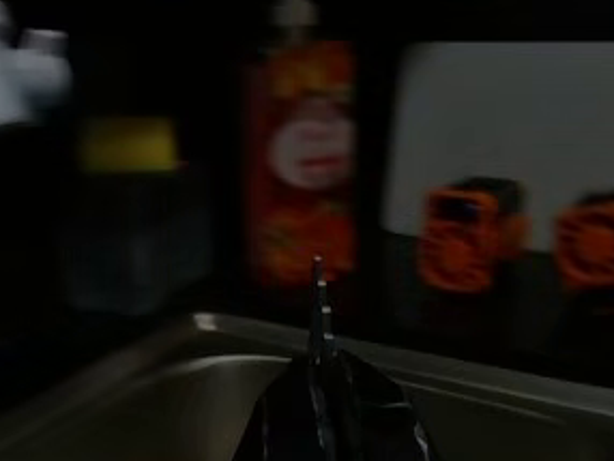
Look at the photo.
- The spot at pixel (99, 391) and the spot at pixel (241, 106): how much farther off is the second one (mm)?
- ~130 mm
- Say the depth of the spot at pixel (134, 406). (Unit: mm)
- ~629 mm
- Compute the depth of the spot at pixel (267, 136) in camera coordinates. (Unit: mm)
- ~704 mm
